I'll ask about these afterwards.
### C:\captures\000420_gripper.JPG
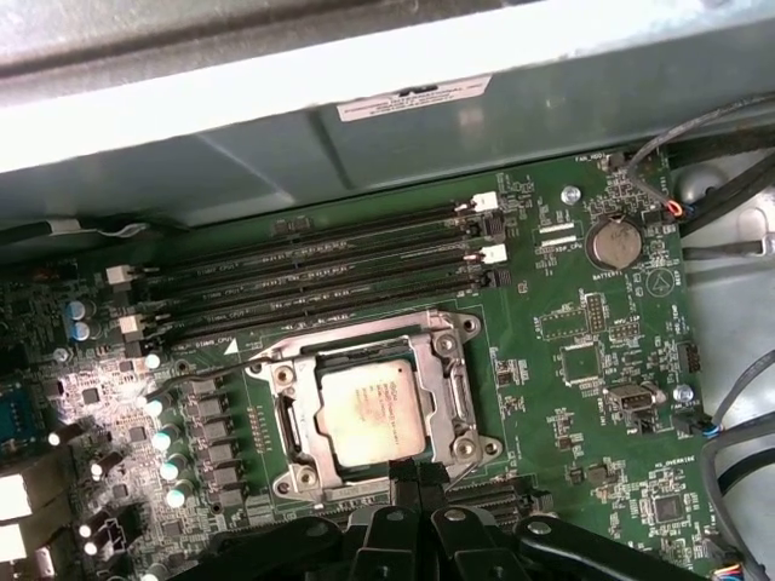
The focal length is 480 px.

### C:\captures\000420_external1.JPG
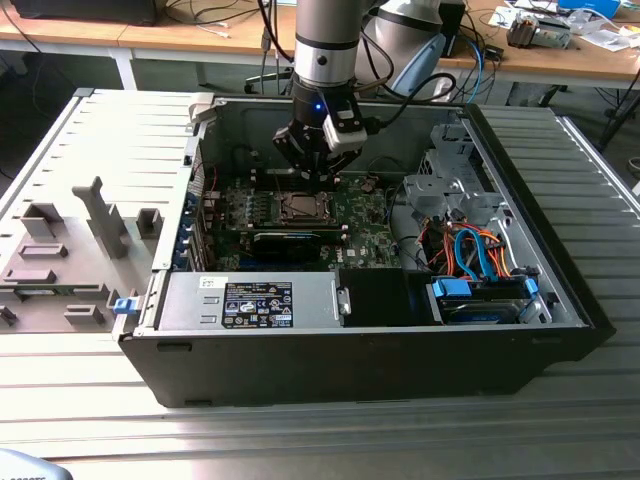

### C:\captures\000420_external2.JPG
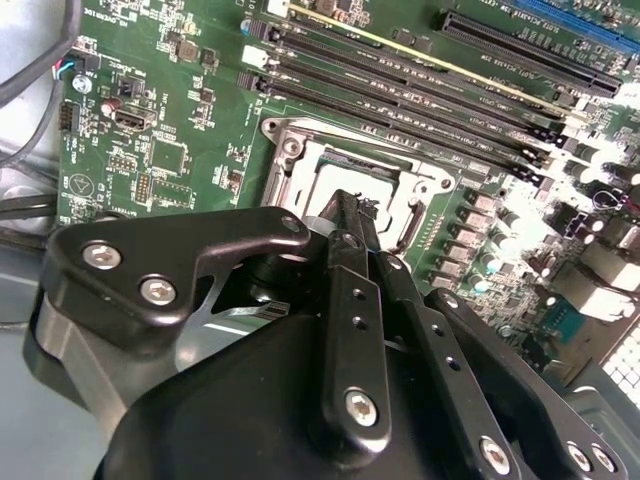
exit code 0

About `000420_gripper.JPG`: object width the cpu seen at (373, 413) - 0.044 metres
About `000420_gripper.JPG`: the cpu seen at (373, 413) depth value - 0.202 metres
